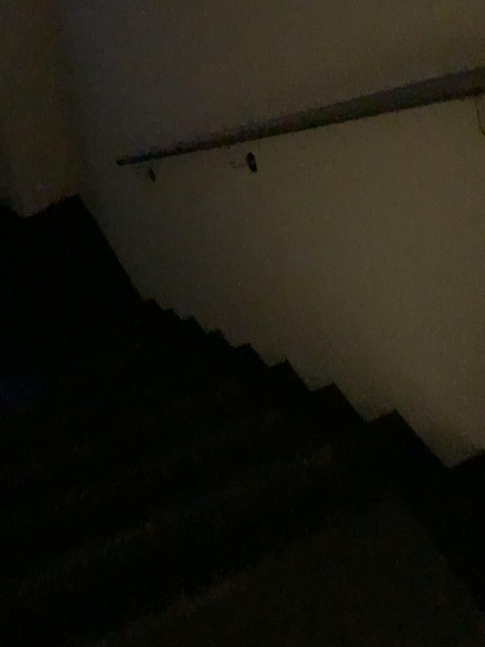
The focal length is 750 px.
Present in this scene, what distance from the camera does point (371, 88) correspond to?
1521 mm

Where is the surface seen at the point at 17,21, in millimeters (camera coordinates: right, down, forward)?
(-1197, -1602, 3919)

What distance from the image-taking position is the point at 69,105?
4.34m

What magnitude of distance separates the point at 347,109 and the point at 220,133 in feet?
2.66

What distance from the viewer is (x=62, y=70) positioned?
13.8 ft

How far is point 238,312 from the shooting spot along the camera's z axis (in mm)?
2726

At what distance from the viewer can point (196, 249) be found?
9.58ft

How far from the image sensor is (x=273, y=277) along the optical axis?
231cm

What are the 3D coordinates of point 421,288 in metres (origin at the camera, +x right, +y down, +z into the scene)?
(0.38, -0.07, 1.59)

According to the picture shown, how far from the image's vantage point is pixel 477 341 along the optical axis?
147 centimetres

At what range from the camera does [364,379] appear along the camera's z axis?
1.97 metres

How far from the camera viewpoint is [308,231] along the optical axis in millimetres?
1991

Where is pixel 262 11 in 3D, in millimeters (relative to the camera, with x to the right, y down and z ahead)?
(50, -771, 1818)
